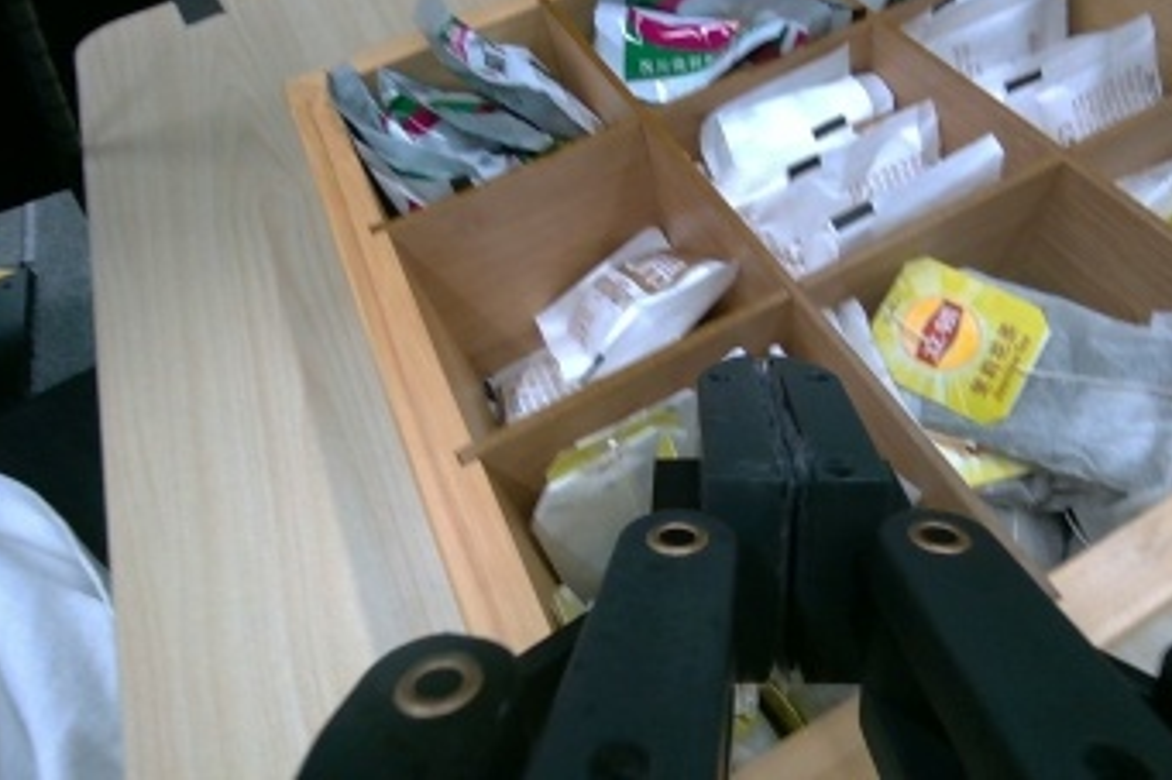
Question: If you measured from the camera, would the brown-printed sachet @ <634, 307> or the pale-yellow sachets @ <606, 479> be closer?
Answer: pale-yellow sachets

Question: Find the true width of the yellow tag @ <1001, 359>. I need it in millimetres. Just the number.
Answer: 32

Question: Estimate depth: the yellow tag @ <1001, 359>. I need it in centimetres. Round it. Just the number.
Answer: 15

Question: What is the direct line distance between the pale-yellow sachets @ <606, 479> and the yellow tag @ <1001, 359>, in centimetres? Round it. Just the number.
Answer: 8

